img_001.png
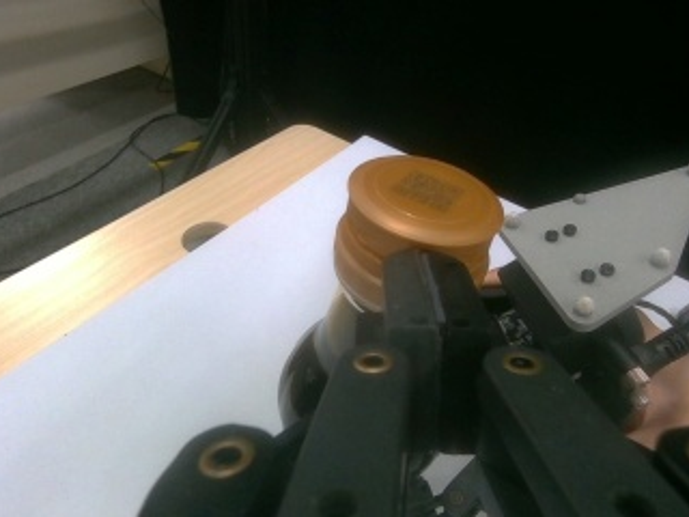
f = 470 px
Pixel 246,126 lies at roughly 153.3 centimeters from the camera.
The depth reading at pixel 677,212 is 15.4 centimeters.
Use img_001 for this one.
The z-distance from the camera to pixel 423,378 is 7.8 centimeters.
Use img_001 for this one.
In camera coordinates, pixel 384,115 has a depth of 124.7 centimeters.
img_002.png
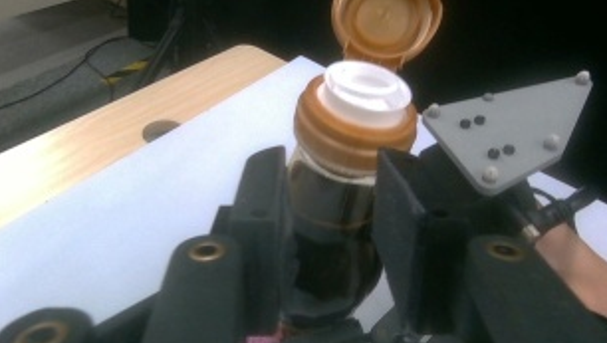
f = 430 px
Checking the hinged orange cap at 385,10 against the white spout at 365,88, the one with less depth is the white spout.
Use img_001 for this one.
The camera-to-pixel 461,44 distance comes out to 102.1 centimeters.
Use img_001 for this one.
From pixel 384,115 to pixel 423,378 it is 124.0 centimeters.
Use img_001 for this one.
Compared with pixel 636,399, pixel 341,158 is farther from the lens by 39.9 centimeters.
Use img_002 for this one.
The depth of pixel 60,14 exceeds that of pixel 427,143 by 131.3 centimeters.
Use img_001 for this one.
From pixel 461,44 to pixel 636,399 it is 102.5 centimeters.
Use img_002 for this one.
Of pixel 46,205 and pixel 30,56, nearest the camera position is pixel 46,205.
